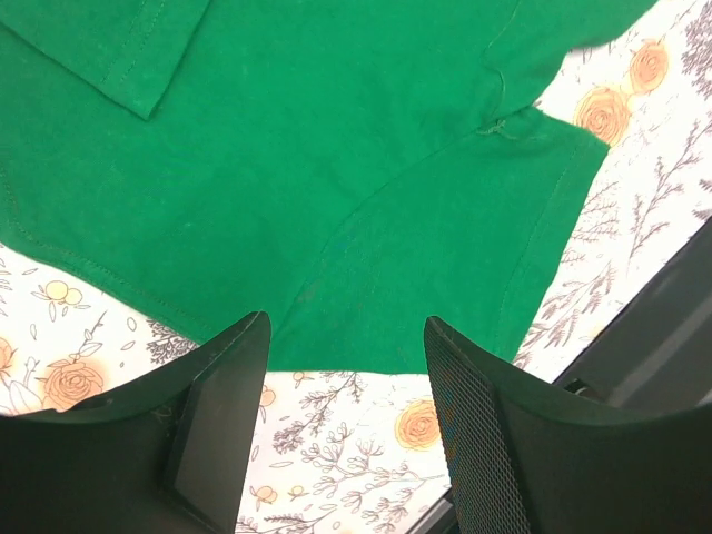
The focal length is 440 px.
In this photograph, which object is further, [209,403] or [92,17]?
[92,17]

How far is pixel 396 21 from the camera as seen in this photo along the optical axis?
212 millimetres

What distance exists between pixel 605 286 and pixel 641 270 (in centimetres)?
2.9

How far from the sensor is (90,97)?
18.9cm

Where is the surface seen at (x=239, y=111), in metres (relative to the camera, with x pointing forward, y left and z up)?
(0.205, 0.051, 0.075)

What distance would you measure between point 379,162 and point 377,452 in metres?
0.180

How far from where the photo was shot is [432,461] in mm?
292

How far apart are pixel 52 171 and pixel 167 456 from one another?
6.96 inches

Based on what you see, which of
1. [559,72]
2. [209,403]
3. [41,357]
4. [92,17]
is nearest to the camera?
[209,403]

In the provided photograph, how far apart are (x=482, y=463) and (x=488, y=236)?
0.620 feet

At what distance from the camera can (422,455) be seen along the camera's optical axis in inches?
11.38

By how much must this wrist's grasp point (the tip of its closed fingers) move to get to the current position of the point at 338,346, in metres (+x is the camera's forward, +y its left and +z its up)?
(0.102, 0.003, -0.025)

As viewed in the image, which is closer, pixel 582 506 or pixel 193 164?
pixel 582 506

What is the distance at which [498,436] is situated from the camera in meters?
0.075

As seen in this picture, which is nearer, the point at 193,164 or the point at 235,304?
the point at 193,164

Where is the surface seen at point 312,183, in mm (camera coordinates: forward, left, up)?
(222, 18, 45)

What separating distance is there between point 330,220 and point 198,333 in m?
0.090

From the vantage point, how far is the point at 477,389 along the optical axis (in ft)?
0.284

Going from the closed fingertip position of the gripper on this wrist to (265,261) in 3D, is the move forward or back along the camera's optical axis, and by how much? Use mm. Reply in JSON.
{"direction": "forward", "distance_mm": 78}

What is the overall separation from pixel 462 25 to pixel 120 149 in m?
0.178

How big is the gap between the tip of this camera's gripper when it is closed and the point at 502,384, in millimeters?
71

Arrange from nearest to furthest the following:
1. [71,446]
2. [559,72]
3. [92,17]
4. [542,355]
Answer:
[71,446] < [92,17] < [559,72] < [542,355]

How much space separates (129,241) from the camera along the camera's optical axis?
207mm

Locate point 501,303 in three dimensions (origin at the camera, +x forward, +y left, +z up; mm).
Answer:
(269, -95, -20)

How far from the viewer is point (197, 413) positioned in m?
0.082

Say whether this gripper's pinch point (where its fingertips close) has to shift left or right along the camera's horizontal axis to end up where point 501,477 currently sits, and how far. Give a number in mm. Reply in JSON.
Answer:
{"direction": "right", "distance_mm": 28}

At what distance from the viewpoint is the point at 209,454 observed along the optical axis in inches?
3.51
